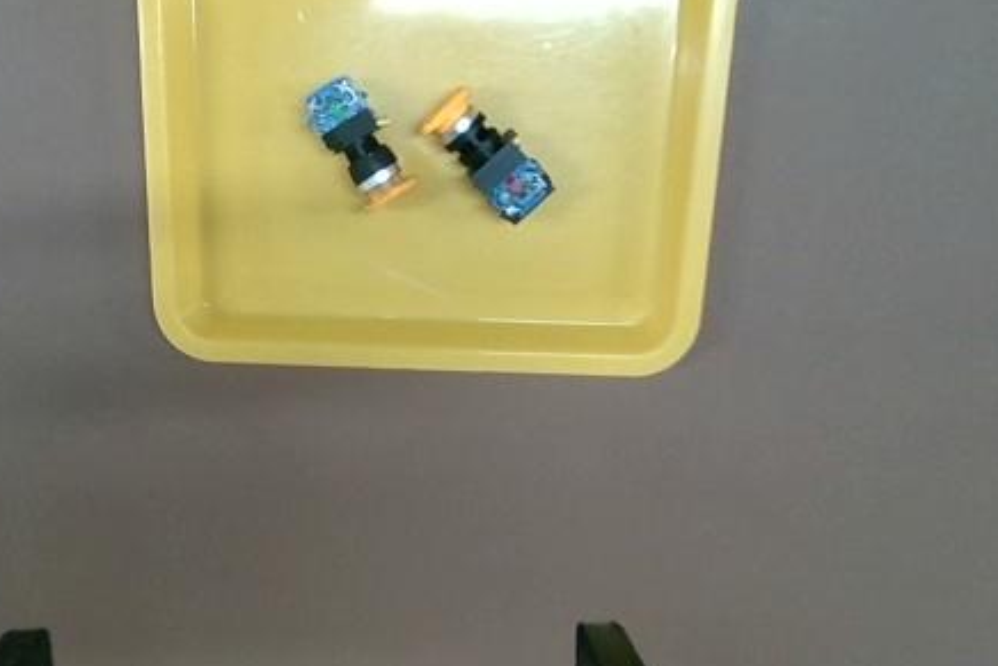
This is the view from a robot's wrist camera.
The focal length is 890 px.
Looking at this frame, how far are the fingertips from the yellow tray at column 159, row 133? -> 41 centimetres
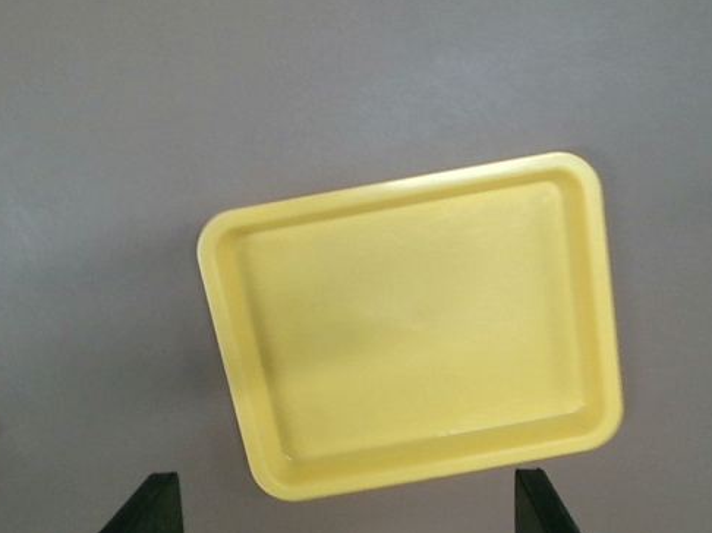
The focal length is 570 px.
Looking at this frame, how far are the fingertips from the yellow tray at column 410, row 324? -> 34 centimetres
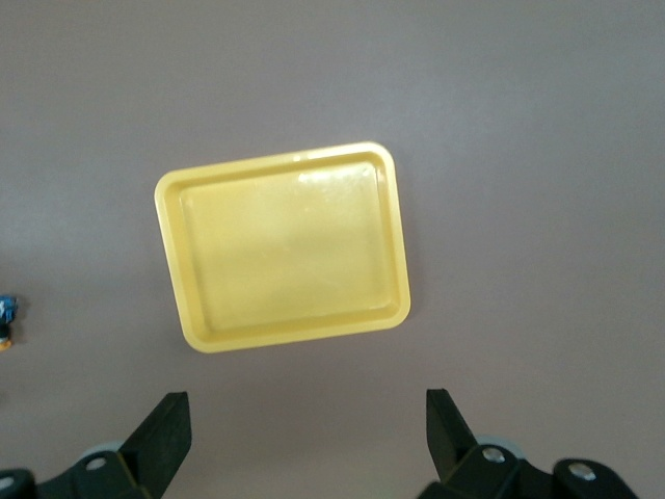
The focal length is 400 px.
Looking at this frame, how far are the fingertips from the yellow tray at column 286, row 251? -> 43 centimetres
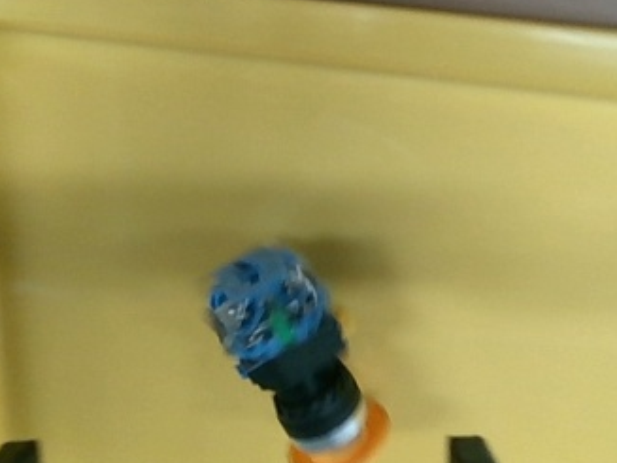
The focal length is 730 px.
Looking at this frame, how far are the fingertips from the yellow tray at column 589, row 223? -> 13 centimetres
